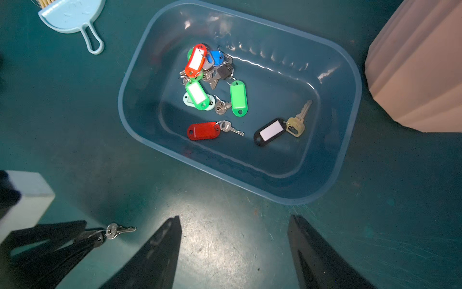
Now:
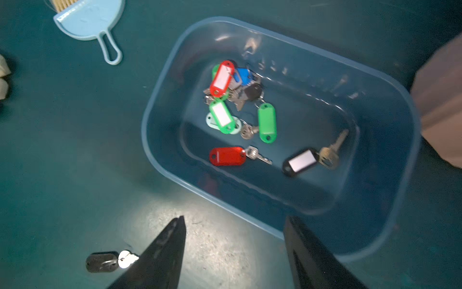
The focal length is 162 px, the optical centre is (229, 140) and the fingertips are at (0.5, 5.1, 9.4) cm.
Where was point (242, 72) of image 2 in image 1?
[215, 54]
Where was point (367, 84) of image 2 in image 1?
[320, 55]
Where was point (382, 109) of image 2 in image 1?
[335, 77]
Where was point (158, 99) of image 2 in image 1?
[133, 76]
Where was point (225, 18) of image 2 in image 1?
[192, 1]
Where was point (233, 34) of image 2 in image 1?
[202, 17]
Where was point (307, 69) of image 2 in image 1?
[273, 46]
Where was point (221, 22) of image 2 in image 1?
[188, 5]
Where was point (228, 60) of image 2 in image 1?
[201, 43]
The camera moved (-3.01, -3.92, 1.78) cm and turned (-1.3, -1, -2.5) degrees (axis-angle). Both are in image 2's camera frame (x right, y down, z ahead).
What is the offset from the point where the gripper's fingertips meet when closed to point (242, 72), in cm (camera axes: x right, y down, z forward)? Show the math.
Same point in image 1: (215, 54)
Lens distortion: small, but non-square pixels can throw off triangulation
Depth by eye ≈ 22.1 cm
Right of the camera ≈ 1.7 cm
Down from the camera ≈ -8.6 cm
From the fingertips = (right, down, depth) − fingertips = (1.7, -8.6, 22.1) − (0.5, 5.1, 9.4) = (1.2, -13.7, 12.7) cm
Between the fingers? no
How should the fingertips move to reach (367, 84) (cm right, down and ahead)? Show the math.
Same point in image 1: (320, 55)
Lens distortion: small
Corrected for the turn = (320, 55) rotated by (1.3, 1, 2.5) degrees = (329, 54)
Disparity in x = 329 − 367 = -38 px
Pixels from centre = 329 − 229 = 100 px
Depth = (focal length × move right − pixels from centre × move ahead) / disparity = (162 × (-3.01) − 100 × 1.78) / (-38) = (-487.62 − 178) / (-38) = -665.62 / (-38) = 17.5 cm
Right of the camera ≈ 14.9 cm
Down from the camera ≈ -5.6 cm
From the fingertips = (right, down, depth) − fingertips = (14.9, -5.6, 17.5) − (0.5, 5.1, 9.4) = (14.4, -10.7, 8.1) cm
Between the fingers? no
